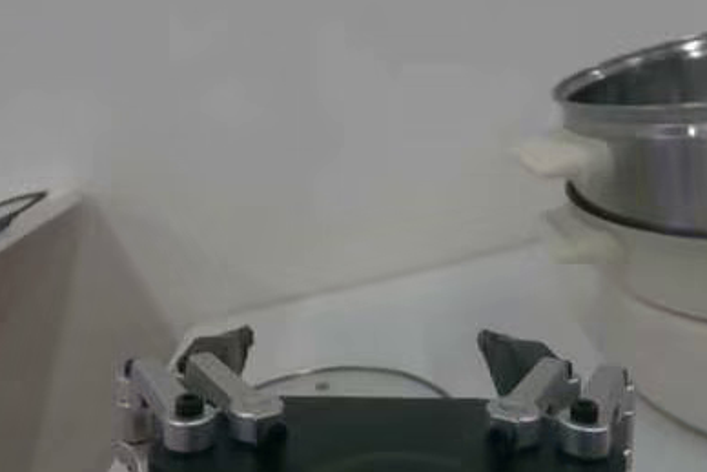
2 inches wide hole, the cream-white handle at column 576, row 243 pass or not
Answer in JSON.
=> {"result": true}
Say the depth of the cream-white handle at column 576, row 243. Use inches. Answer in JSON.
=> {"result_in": 15.9}
